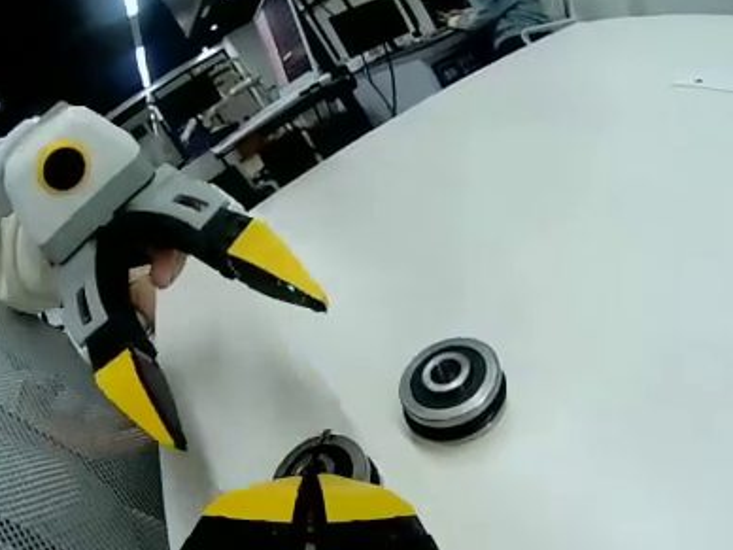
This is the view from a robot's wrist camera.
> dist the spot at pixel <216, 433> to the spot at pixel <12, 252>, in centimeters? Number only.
22.0
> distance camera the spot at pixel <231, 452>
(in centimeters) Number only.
18.9
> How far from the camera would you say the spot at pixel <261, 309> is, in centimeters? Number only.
30.8
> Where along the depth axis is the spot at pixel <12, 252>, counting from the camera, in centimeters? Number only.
22.1
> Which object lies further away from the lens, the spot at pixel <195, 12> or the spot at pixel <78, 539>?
spot at pixel <195, 12>
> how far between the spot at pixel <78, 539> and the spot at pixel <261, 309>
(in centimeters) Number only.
21.7
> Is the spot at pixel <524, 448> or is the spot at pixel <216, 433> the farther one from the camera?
spot at pixel <216, 433>
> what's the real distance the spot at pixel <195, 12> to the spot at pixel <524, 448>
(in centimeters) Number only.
99.8
